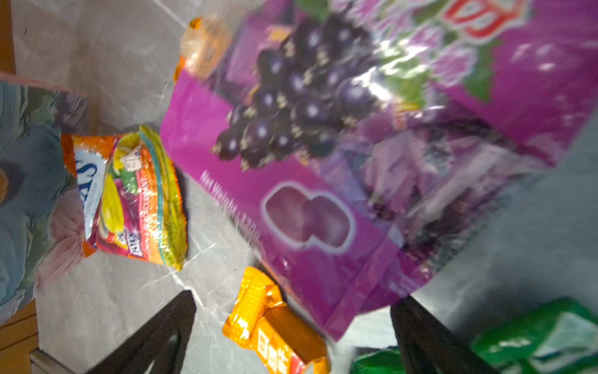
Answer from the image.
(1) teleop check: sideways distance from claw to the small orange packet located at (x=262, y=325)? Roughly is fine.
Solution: Just about 2 cm to the left.
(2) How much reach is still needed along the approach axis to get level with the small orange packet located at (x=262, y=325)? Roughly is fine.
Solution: 3 cm.
